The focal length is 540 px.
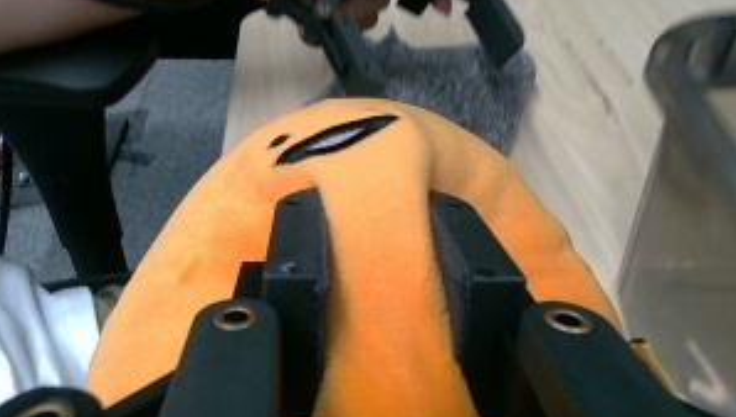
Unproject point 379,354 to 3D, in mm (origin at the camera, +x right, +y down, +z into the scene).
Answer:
(1, 21, 80)

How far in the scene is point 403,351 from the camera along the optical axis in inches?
3.17

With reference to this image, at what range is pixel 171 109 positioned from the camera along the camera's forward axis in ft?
4.856

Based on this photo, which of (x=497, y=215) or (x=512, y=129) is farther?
(x=512, y=129)

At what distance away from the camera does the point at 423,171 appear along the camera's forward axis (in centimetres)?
11.0

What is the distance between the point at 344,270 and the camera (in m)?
0.089

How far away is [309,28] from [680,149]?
0.165 m

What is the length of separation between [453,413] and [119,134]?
59.07 inches

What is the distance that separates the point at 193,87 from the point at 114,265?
1.093 meters

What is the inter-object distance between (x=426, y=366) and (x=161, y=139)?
4.750 ft

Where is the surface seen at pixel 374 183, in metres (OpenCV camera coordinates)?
(0.001, -0.005, 0.105)

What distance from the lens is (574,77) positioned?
15.61 inches

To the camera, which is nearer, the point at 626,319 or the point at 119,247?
the point at 626,319

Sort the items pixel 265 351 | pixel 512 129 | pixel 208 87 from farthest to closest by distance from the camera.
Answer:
pixel 208 87 → pixel 512 129 → pixel 265 351

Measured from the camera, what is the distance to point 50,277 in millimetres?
1096

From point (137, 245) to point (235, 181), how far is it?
3.768 feet

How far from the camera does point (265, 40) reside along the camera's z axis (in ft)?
1.494

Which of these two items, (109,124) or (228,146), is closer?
(228,146)

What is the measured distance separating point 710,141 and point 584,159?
0.182 metres

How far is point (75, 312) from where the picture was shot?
361 mm

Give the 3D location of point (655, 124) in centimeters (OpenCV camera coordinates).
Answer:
(18.2, -5.4, 35.9)

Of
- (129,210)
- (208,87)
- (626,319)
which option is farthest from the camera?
(208,87)

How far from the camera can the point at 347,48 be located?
251mm
